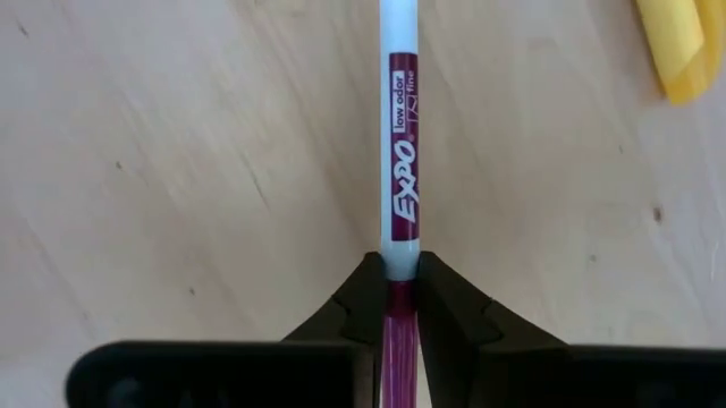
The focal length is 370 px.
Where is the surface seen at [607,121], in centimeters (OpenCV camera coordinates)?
(7.7, -2.7, 11.5)

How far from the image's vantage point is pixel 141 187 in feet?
0.394

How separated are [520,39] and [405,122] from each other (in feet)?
0.170

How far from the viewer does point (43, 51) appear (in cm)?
11.2

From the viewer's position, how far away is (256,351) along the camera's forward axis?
35 mm

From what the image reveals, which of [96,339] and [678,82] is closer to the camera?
[678,82]

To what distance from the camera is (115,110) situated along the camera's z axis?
11.6 centimetres

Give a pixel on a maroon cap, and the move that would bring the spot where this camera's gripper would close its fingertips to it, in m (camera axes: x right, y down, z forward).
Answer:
(398, 170), offset (-0.002, -0.029, -0.015)

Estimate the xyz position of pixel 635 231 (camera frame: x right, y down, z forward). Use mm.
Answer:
(90, 8, 121)

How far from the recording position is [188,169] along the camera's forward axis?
0.394 feet

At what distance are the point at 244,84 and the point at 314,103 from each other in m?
0.023

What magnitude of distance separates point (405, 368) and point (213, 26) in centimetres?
11.5

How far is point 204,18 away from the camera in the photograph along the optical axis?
4.43 inches

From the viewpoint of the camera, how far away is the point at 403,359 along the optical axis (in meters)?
0.096

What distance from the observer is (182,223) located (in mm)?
122

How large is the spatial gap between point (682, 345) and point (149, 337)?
18.6cm
